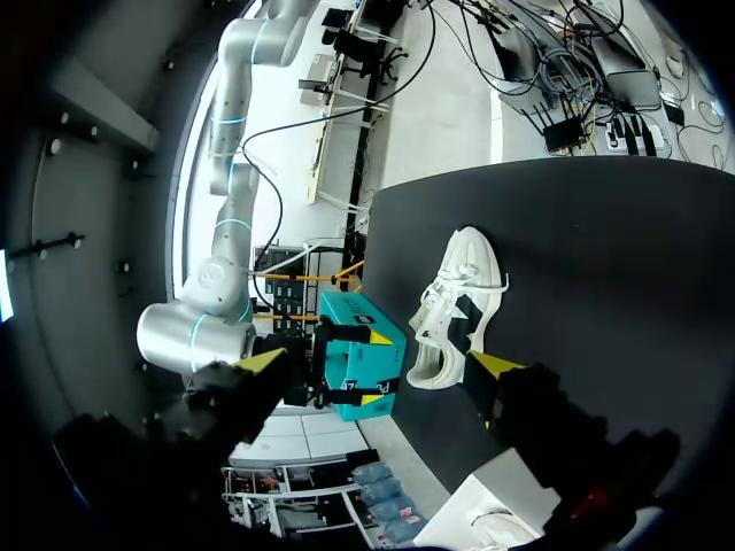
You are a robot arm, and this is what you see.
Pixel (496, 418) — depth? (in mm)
62 millimetres
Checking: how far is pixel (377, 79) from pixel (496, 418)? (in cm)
401.9 centimetres
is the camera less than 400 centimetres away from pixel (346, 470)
Yes
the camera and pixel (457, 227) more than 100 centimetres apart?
No
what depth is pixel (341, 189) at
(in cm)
330.2 centimetres
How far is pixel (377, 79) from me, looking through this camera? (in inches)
111.3 inches
